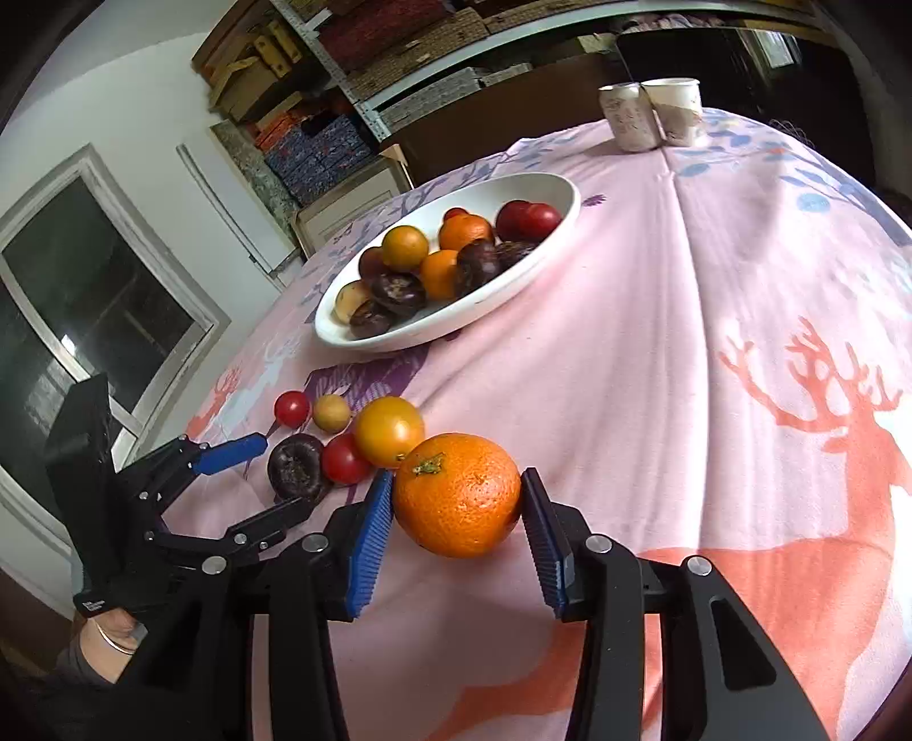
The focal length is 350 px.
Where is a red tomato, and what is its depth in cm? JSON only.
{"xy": [343, 464], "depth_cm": 18.0}
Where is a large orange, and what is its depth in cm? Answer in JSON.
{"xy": [457, 484], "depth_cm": 10.2}
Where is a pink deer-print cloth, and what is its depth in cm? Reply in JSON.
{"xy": [704, 382], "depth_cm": 12.4}
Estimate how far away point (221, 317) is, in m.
1.196
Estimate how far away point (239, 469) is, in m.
0.275
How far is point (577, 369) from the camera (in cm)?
16.7
